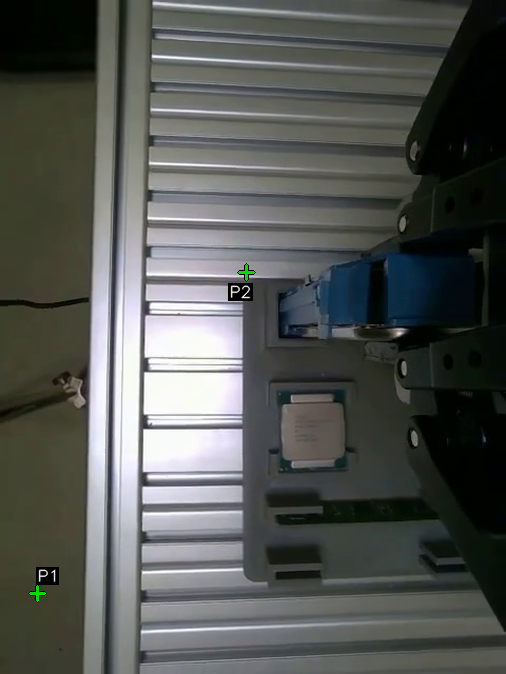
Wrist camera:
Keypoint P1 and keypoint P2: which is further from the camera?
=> keypoint P1
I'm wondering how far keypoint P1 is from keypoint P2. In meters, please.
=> 1.16 m
